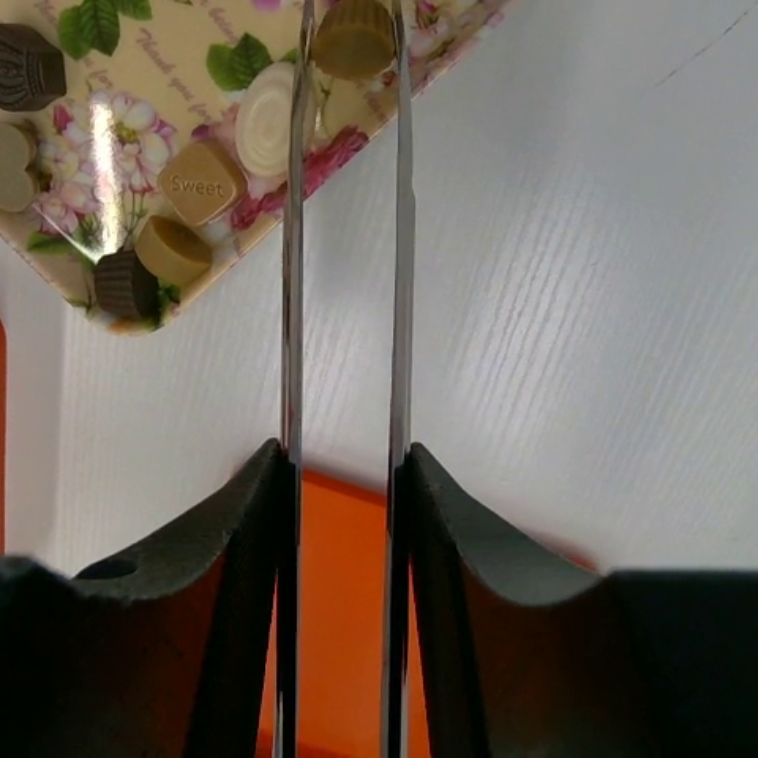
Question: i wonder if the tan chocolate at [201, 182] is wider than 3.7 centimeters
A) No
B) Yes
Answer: A)

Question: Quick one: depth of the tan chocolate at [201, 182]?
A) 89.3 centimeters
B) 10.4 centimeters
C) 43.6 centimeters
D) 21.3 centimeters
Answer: D)

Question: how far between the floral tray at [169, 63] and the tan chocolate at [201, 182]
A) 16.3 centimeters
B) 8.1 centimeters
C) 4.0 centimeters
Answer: C)

